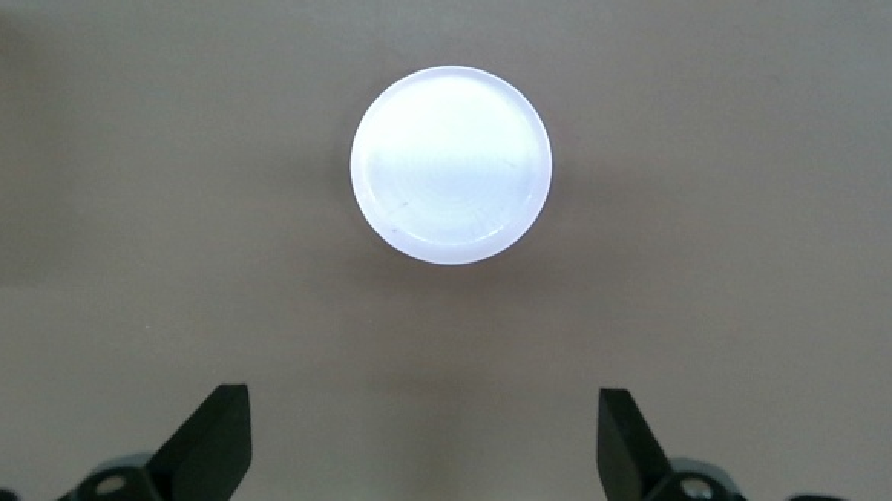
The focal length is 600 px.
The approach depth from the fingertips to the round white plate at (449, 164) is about 40.2 cm.
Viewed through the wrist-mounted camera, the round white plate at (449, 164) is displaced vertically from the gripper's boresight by 3.4 cm up.
